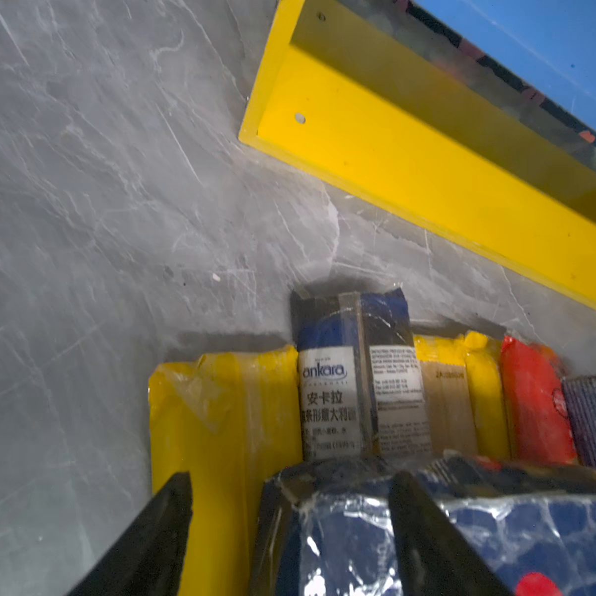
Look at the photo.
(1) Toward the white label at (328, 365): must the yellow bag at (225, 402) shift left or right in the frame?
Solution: Right.
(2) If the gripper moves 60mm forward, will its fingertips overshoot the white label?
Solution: No.
